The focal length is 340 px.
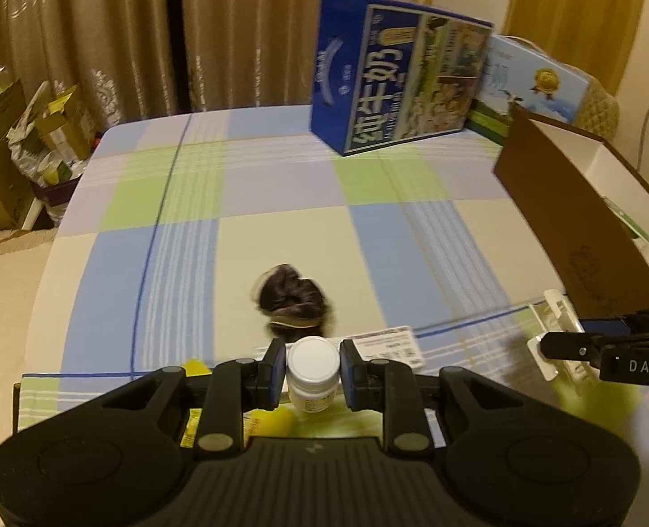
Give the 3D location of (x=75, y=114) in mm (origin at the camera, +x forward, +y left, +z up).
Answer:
(689, 704, 429)

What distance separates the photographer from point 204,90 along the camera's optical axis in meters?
1.220

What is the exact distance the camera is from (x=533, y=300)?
322 millimetres

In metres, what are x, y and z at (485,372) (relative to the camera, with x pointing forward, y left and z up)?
(0.265, -0.145, -0.097)

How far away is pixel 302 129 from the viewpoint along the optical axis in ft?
1.632

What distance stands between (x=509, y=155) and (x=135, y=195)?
0.523 m

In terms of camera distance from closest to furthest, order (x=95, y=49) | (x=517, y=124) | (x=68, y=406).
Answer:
(x=68, y=406), (x=517, y=124), (x=95, y=49)

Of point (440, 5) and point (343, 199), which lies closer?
point (343, 199)

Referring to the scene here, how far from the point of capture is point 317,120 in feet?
1.522

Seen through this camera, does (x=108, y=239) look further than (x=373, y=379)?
Yes

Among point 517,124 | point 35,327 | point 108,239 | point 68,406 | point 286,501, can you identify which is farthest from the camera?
point 517,124

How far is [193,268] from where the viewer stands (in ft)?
1.000

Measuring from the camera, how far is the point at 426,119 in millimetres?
485

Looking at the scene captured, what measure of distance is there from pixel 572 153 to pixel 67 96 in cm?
123.0

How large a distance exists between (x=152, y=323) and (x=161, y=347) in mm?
26

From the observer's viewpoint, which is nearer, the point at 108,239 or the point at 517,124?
the point at 108,239

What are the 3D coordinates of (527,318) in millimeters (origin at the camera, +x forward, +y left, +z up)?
(305, -216, -58)

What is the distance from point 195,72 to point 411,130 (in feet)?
3.640

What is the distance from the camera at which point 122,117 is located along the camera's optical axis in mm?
1253

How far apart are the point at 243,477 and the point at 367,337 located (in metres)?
0.211

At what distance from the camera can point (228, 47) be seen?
1.125 meters

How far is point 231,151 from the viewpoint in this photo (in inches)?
17.25

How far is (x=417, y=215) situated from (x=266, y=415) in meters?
0.285
